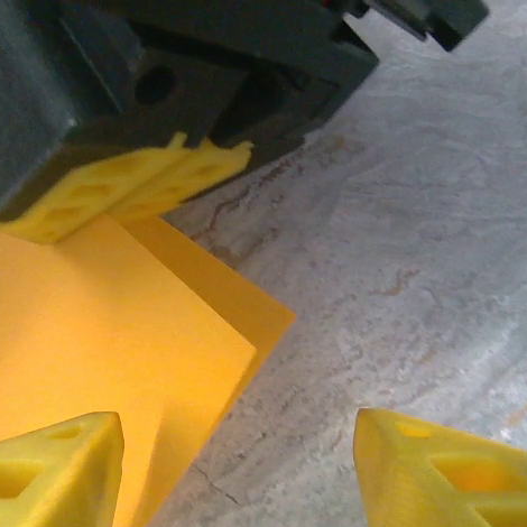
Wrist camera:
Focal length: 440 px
To point right at the orange-yellow paper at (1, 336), I need to shift 6.4 cm to the left and 0.4 cm up.
The fingertips would come level with the orange-yellow paper after a forward move of 3.0 cm.
